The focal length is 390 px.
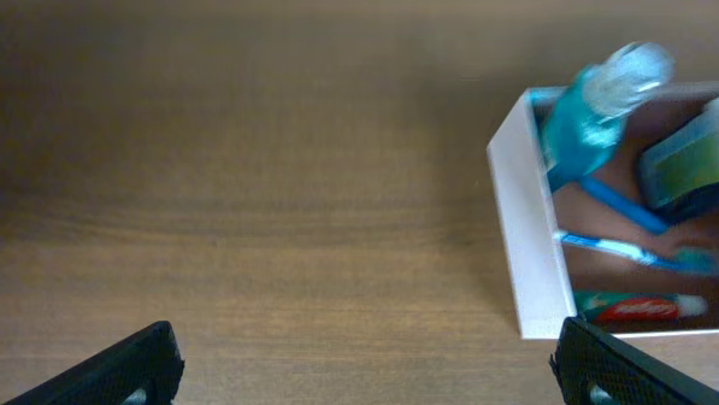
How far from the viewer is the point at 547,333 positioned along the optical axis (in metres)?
0.290

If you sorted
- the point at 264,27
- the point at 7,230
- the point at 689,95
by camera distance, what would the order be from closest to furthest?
the point at 689,95
the point at 7,230
the point at 264,27

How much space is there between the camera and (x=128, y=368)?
0.077 metres

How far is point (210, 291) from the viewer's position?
1.155ft

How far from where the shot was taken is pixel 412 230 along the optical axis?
369mm

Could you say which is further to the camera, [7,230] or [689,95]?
[7,230]

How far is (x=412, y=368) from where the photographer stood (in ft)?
1.084

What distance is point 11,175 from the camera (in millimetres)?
389

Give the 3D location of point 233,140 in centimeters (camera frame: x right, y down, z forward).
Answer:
(-12.8, -6.3, 40.1)

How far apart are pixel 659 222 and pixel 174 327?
457mm

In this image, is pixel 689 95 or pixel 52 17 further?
pixel 52 17

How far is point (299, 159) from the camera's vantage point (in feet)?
1.293

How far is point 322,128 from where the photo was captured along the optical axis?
0.406 m

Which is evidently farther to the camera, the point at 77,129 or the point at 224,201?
the point at 77,129

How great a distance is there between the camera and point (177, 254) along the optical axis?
1.190ft

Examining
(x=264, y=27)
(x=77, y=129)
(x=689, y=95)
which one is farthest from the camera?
(x=264, y=27)

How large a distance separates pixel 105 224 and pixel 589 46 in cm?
55.0

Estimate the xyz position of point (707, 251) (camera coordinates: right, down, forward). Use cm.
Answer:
(32.8, 4.6, 35.5)

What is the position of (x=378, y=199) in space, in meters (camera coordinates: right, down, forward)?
(0.019, -0.003, 0.380)

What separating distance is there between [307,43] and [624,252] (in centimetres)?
39.0

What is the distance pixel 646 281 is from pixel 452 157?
213 mm

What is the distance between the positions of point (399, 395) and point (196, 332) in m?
0.181

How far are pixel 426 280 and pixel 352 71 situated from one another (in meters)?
0.237
